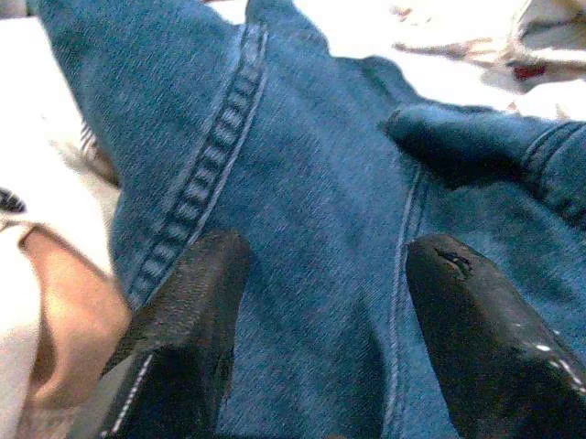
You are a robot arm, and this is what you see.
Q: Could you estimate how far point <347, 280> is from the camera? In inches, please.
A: The depth is 4.7 in.
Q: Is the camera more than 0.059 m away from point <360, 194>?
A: yes
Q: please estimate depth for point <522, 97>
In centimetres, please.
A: Point <522, 97> sits about 32.5 cm away.
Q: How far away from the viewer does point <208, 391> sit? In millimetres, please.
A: It's 66 mm away.
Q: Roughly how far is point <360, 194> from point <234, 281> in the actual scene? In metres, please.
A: Approximately 0.068 m.
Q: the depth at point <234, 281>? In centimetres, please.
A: It's about 9.4 cm away.
